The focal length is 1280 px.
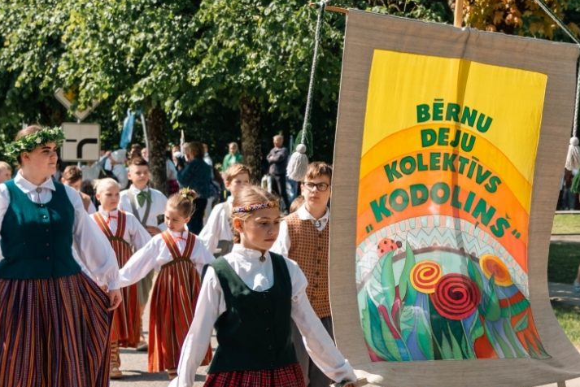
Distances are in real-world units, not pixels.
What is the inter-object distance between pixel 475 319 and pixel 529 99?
3.80ft

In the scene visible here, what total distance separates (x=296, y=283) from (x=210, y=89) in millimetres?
12535

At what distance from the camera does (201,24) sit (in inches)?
723

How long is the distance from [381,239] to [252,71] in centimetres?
1106

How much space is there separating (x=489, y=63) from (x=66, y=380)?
3042mm

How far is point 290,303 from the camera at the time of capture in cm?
579

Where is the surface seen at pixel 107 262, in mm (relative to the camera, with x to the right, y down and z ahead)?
(-1075, 409, 7705)

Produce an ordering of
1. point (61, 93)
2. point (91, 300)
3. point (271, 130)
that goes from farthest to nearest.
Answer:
1. point (271, 130)
2. point (61, 93)
3. point (91, 300)

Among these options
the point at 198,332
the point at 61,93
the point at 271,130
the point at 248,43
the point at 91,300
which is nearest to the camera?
the point at 198,332

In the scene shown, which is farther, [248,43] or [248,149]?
[248,149]

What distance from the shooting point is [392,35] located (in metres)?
6.07

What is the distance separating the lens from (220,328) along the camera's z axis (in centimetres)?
570

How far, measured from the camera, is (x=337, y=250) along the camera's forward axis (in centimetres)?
603

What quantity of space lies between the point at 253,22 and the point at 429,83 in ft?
36.8

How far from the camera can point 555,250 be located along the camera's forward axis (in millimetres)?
22010

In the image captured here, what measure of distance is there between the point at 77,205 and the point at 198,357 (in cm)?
241

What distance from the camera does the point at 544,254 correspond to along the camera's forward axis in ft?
20.8

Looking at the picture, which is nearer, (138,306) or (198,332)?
(198,332)

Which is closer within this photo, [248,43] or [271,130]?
[248,43]

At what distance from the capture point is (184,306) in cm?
1073

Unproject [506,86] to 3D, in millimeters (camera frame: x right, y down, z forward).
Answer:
(1079, -535, 6334)

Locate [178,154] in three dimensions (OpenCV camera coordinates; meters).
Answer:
(-2.21, -0.79, 25.89)

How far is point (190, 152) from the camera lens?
20766mm
